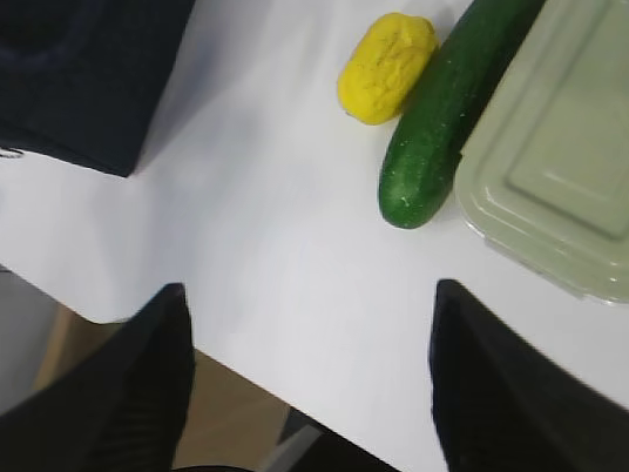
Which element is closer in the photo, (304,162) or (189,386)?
(189,386)

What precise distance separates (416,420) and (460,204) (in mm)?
129

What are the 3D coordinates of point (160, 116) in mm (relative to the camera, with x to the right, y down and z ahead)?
(-123, -95, 456)

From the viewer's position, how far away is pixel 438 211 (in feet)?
1.082

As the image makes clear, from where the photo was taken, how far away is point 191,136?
0.436m

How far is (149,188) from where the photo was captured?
0.452m

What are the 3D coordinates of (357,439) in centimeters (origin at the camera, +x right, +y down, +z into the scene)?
(2.5, 11.6, 34.0)

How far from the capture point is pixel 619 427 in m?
0.071

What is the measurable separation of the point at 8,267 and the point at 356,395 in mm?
363

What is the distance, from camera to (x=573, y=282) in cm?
23.9

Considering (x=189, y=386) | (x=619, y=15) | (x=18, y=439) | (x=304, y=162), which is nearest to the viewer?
(x=18, y=439)

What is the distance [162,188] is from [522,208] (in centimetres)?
28.7

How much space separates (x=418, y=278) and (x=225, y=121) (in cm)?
18.8

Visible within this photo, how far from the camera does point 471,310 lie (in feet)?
0.344

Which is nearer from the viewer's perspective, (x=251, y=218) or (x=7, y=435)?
(x=7, y=435)

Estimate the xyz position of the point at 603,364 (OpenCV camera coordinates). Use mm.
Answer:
(137, 61, 280)

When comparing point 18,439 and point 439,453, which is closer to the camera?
point 18,439

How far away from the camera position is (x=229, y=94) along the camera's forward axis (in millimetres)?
422

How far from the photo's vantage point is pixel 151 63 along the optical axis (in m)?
0.425

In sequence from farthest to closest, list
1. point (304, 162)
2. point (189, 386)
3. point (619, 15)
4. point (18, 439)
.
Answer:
point (304, 162)
point (619, 15)
point (189, 386)
point (18, 439)

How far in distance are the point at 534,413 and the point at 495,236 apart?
0.626 ft

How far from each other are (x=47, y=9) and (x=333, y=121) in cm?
18.5

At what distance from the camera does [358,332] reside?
34.7cm
